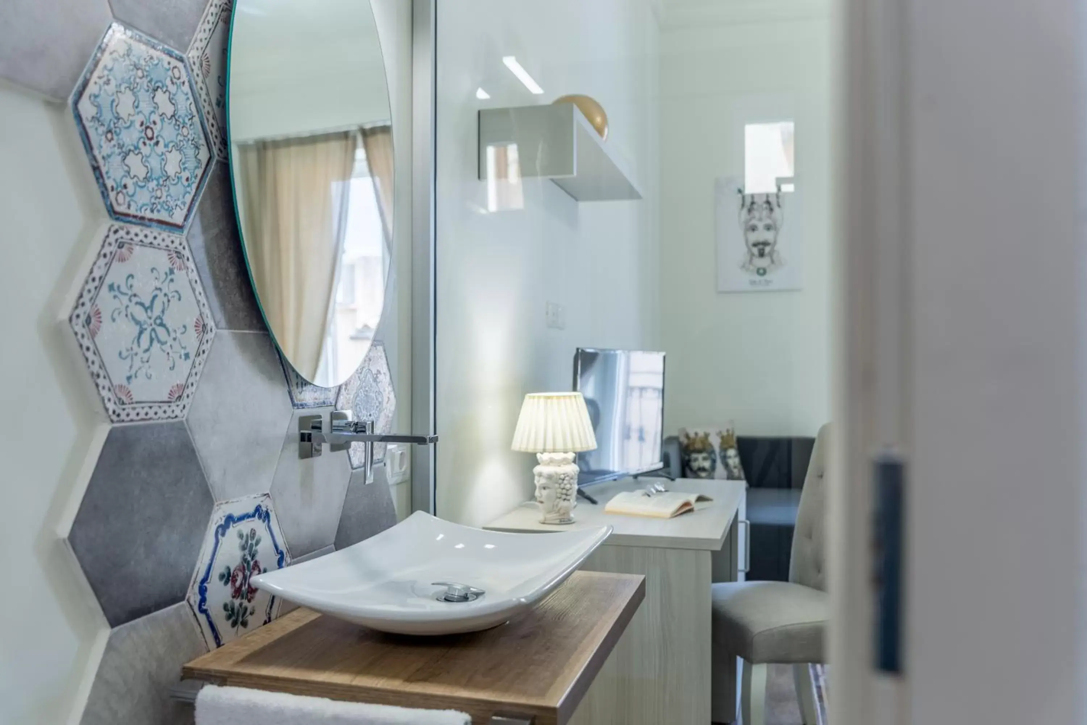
The open book is less than 6ft from camera, true? Answer in JSON.
Answer: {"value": false}
is the floral painted tile at x=141, y=129 closer than 4ft to the camera
Answer in JSON.
Answer: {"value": false}
How far back from the ceramic basin at x=432, y=560 is the spot at pixel x=449, y=199 along the optical axis, in feet? Answer in JSON.
Answer: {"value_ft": 1.6}
Is the spot at pixel x=109, y=173 or is the spot at pixel x=688, y=336 the farther one from the camera? Answer in JSON.
Answer: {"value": "spot at pixel x=688, y=336"}
Depth of the spot at pixel x=633, y=9 from the viewer, in feet? Answer in JSON.
Answer: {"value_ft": 8.3}
Work out how far the ceramic basin at x=432, y=560 is from the open book at x=653, y=503. (in feet) Answer in JSON.
Answer: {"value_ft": 2.2}
